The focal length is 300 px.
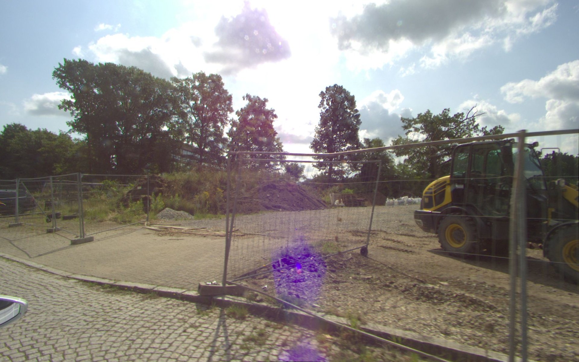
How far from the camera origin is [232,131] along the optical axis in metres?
67.9

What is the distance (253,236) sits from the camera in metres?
9.05

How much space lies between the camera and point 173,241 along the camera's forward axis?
8.30 m

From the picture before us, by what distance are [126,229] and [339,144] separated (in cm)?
5397

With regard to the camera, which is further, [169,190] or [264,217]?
[169,190]

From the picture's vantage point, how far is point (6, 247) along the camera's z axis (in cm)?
783

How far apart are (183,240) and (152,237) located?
1.24 m

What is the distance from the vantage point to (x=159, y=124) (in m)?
63.2

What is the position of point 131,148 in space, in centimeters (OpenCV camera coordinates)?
(-3146, -727, 5888)

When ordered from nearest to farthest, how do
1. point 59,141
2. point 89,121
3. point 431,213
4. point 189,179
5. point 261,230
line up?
point 431,213 < point 261,230 < point 189,179 < point 89,121 < point 59,141

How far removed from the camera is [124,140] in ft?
206

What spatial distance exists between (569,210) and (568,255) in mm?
923

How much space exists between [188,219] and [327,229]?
727 centimetres

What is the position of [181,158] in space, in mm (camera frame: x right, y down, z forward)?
(-23560, -5819, 64691)

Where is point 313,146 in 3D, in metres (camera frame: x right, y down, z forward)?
(4.78, -7.82, 59.88)

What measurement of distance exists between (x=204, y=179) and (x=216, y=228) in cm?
1065

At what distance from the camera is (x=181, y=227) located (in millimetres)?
11077

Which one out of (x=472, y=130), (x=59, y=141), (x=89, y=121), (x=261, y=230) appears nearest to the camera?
(x=261, y=230)

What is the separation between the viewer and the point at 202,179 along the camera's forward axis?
20.1m

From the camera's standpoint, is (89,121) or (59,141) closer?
(89,121)

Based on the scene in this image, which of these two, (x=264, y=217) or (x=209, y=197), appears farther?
(x=209, y=197)

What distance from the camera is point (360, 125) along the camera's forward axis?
196ft

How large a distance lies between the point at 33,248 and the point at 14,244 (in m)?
1.06
